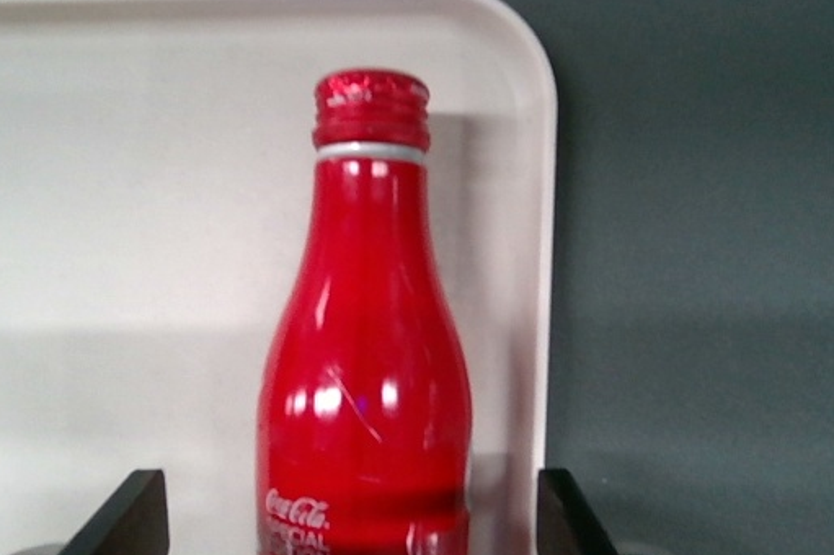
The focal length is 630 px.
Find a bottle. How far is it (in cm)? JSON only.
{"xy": [364, 410], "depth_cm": 14.6}
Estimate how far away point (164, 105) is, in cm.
20.6
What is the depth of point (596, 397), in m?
0.19
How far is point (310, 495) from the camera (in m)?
0.15
